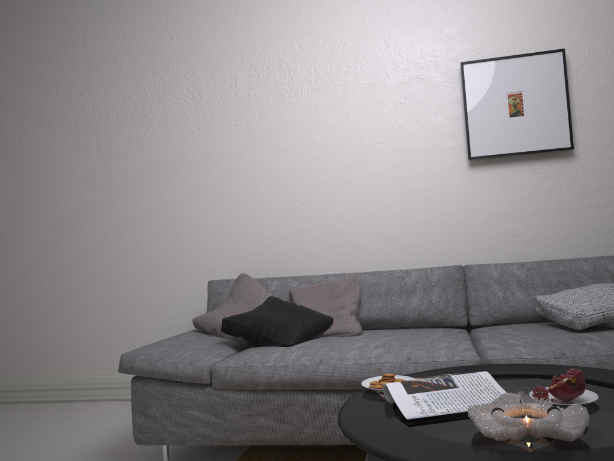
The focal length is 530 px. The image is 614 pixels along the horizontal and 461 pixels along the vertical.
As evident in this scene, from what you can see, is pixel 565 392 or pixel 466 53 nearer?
pixel 565 392

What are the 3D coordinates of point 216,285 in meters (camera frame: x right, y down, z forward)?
(-0.65, 0.32, 3.11)

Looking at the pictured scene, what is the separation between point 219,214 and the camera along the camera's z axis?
3437mm

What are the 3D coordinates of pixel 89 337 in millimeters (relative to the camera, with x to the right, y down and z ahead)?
(-1616, 715, 3589)

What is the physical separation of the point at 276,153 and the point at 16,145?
6.22 feet

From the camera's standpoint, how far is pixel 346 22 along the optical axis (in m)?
3.31

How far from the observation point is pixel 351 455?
2252 millimetres

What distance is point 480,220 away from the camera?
3131mm

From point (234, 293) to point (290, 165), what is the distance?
3.00 feet

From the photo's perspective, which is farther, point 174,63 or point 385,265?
point 174,63

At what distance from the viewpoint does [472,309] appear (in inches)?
110

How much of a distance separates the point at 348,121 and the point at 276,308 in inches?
51.1

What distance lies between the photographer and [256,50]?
135 inches

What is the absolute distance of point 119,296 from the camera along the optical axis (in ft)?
11.7

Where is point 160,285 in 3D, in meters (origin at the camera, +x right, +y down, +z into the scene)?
(-1.10, 0.36, 3.50)

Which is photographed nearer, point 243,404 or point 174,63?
point 243,404

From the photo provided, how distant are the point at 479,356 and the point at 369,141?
1.54 m

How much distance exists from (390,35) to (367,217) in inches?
44.2

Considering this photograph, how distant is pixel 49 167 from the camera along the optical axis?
12.1 ft

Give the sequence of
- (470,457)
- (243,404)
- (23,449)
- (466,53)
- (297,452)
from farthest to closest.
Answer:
(466,53) → (23,449) → (297,452) → (243,404) → (470,457)

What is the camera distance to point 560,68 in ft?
9.87

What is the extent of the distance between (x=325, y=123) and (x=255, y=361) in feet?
5.47

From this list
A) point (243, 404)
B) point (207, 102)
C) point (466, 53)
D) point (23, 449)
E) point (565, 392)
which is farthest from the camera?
point (207, 102)
